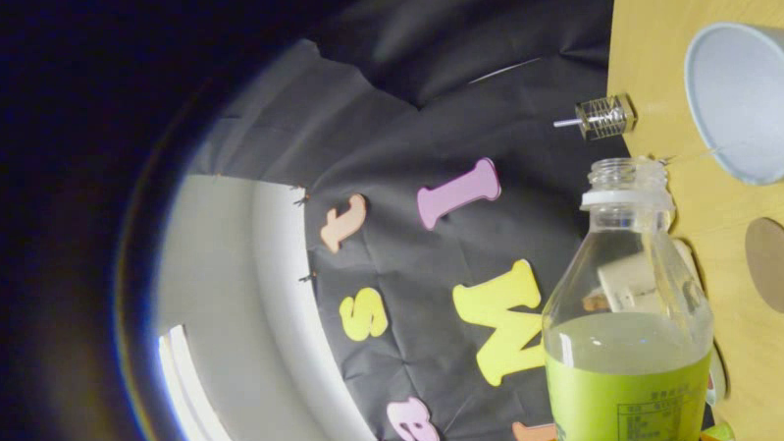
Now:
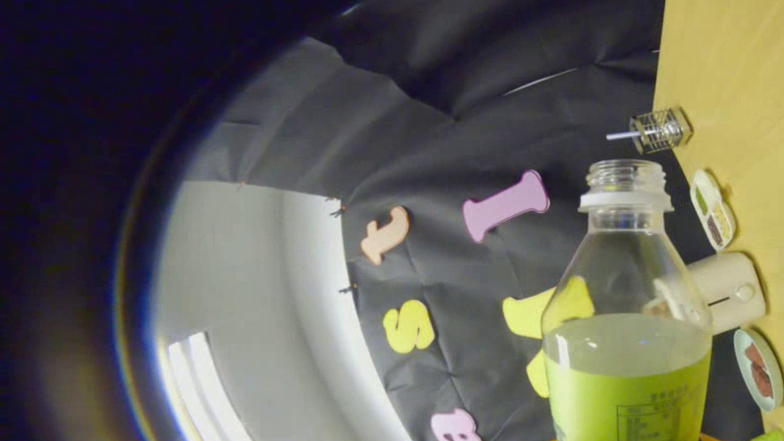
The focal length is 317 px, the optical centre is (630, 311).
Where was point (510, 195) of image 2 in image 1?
[463, 183]
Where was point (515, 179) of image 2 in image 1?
[469, 166]
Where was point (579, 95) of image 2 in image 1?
[537, 84]
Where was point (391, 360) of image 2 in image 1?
[347, 349]
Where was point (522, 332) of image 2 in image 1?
[472, 319]
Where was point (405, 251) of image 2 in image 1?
[362, 239]
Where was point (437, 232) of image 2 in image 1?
[392, 219]
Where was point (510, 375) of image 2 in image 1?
[461, 363]
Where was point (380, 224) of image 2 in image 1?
[339, 212]
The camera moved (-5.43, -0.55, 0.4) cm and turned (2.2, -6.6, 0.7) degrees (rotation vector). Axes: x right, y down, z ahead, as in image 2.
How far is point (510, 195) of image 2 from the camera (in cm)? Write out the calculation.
Match in image 1: (463, 183)
Lens distortion: too large to triangulate
Depth by eye ≈ 80.0 cm
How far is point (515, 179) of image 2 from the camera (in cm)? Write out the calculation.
Match in image 1: (469, 166)
Lens distortion: too large to triangulate
Depth by eye ≈ 79.6 cm
